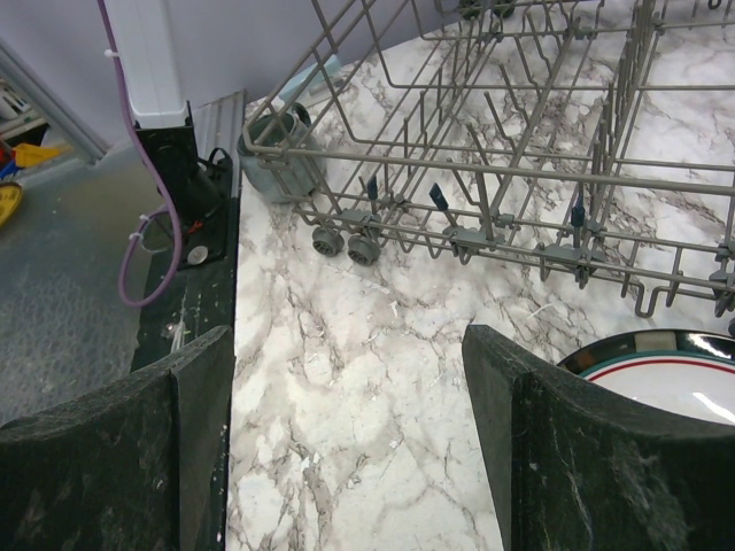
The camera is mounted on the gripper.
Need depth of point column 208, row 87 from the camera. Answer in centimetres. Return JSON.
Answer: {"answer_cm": 79}
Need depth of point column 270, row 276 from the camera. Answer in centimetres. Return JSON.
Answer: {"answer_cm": 52}
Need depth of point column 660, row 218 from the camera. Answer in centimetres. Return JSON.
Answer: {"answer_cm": 41}
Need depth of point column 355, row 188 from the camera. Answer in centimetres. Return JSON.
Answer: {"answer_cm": 55}
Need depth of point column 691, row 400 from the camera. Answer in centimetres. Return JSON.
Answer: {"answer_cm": 29}
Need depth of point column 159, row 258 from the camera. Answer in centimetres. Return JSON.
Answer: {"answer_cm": 60}
